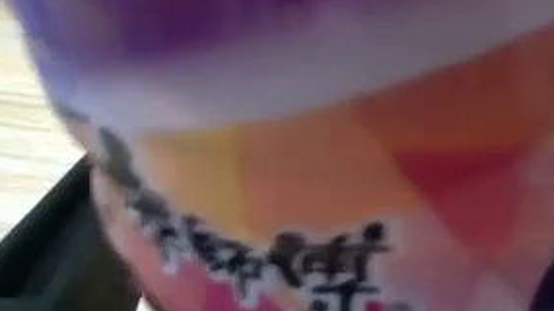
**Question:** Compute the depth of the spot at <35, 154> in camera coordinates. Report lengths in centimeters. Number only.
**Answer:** 28.1

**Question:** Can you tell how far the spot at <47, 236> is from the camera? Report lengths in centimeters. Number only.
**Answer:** 9.3

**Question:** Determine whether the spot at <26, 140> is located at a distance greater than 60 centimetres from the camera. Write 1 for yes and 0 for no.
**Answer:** 0

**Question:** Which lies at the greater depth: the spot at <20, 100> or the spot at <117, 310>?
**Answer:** spot at <20, 100>

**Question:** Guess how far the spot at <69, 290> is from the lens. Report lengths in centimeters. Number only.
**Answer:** 8.4

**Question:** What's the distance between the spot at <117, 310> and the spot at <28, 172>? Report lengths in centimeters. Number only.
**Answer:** 19.1

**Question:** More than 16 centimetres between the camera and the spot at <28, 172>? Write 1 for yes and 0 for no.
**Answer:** 1

